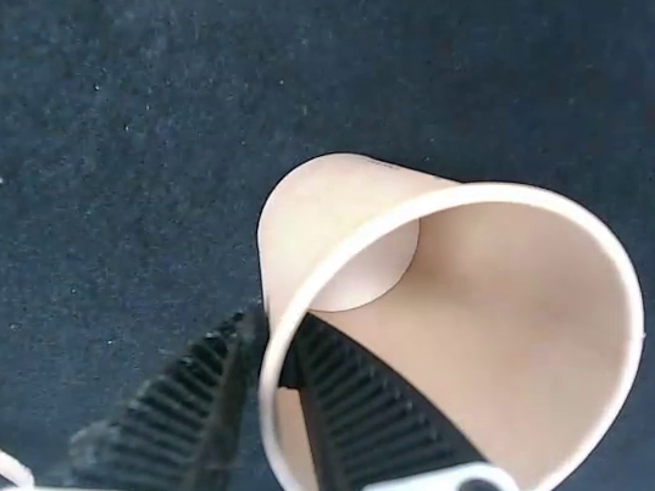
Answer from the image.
Need to know how much deeper pixel 545,132 is than pixel 406,419.
Approximately 8.5 cm.
Of the two, pixel 616,152 and pixel 73,48, which is closest to the camera?
Pixel 73,48.
what depth is pixel 599,462 at
Approximately 24.0 cm.
what's the real distance pixel 553,129 to pixel 43,462
Approximately 22.0 cm.
What distance is pixel 43,462 from the camera at?
Approximately 21.1 cm.
Determine whether pixel 553,129 is located at a distance greater than 40 cm from the camera. Reply YES or NO.
NO.
